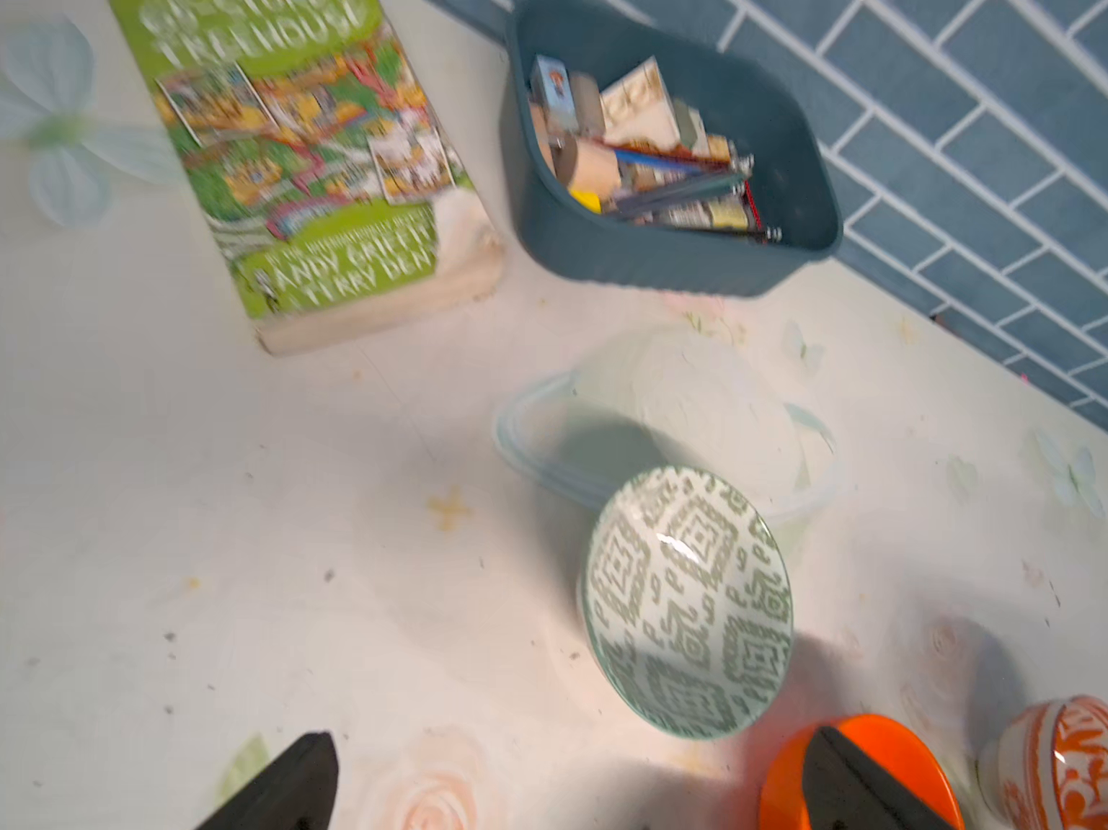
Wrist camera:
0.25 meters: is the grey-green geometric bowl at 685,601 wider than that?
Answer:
Nope
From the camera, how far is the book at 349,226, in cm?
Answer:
Along the camera's viewing axis, the book at 349,226 is 24.3 centimeters out.
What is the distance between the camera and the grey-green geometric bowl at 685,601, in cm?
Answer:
The distance from the camera to the grey-green geometric bowl at 685,601 is 27.4 centimeters.
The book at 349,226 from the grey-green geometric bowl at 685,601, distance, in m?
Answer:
The book at 349,226 and the grey-green geometric bowl at 685,601 are 0.258 meters apart.
